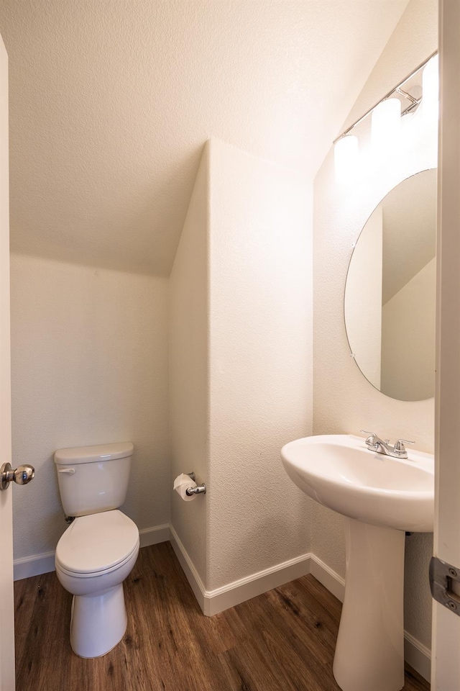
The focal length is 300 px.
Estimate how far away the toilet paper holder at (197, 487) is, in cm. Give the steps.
Opposite edges: (193, 472), (193, 495)
True size ≈ 11.2 cm
Size in the image = 495 - 472 = 23 px
Distance = focal length × true size / size in the image = 300 × 11.2 / 23 = 146.1 cm
